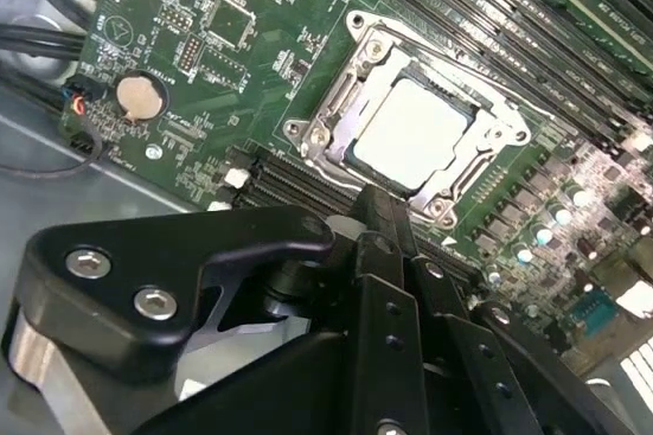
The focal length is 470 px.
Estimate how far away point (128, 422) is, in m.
0.063
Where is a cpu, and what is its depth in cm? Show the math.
Location: (414, 133)
Edge pixels: (386, 176), (439, 98)
Apparent size = √((439 - 386)² + (176 - 98)²) = 94 px
Physical size ≈ 4.4 cm
Distance = focal length × physical size / apparent size = 470 × 4.4 / 94 = 22.0 cm
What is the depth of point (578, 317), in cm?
28.4
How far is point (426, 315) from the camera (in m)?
0.107
